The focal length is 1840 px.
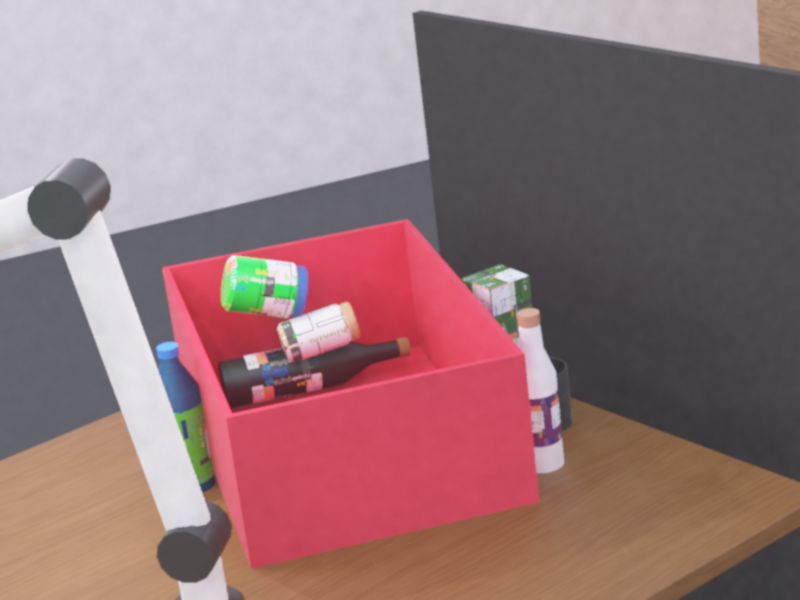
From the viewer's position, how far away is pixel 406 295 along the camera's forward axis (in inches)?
117.60

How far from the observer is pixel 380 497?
242.5 cm

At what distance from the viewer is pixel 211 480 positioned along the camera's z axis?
8.659 feet

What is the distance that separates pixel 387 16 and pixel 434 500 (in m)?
3.844

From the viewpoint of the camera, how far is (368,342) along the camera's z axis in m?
2.998

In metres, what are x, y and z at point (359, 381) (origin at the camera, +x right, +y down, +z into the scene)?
(-0.064, 0.129, 2.919)

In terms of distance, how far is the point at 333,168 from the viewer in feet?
20.311

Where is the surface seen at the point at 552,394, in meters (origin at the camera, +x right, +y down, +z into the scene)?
(0.210, 0.130, 2.531)

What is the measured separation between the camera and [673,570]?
228.6 cm

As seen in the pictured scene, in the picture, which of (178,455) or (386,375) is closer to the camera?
(178,455)

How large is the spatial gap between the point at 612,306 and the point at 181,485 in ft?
3.337

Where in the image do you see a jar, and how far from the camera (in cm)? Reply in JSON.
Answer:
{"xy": [318, 331], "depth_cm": 281.4}

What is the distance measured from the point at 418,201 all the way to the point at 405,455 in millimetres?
3536

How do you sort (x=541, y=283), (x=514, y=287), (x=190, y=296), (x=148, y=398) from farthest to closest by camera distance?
1. (x=541, y=283)
2. (x=190, y=296)
3. (x=514, y=287)
4. (x=148, y=398)

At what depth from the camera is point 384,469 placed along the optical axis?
241.3cm

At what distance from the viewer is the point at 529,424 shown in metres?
2.445

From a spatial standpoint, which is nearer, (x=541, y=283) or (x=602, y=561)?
(x=602, y=561)

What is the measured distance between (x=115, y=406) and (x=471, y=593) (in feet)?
8.318
